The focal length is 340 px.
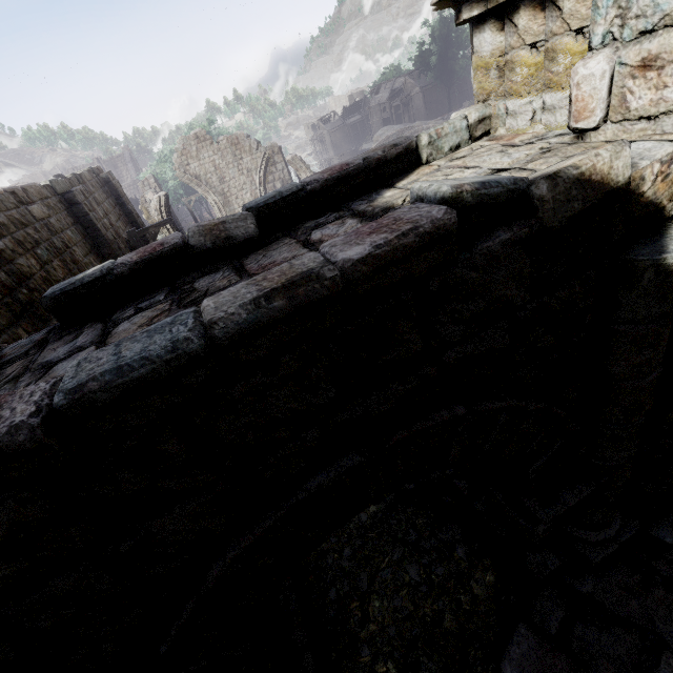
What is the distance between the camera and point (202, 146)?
1906 cm

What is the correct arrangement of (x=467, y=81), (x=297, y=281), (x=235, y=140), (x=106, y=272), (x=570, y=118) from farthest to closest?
(x=467, y=81)
(x=235, y=140)
(x=106, y=272)
(x=570, y=118)
(x=297, y=281)

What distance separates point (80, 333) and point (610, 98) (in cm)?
384

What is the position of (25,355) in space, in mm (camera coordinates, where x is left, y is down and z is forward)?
(2200, 138, 2383)

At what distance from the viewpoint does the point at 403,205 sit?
8.04 feet

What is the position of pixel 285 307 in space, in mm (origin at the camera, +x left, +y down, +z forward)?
(197, -112, 1299)

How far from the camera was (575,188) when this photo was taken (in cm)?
166

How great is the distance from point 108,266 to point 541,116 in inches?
149

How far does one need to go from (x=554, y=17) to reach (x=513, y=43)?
0.35 metres

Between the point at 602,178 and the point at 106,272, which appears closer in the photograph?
the point at 602,178

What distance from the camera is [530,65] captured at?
272 cm

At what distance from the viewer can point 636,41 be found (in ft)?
6.27

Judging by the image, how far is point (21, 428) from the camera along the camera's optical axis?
109cm

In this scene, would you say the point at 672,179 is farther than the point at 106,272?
No

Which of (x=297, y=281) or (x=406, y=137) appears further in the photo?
(x=406, y=137)

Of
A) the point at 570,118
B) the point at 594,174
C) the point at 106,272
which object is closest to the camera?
the point at 594,174

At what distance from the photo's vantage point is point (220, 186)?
2028cm

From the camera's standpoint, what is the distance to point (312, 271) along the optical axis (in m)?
1.33

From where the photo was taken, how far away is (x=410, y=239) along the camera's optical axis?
4.56 feet

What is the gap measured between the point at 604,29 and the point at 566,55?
22.4 inches

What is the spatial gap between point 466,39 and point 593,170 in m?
66.9

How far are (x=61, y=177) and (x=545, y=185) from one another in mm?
14392

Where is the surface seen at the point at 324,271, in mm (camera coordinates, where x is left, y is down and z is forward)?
(47, -254, 1319)
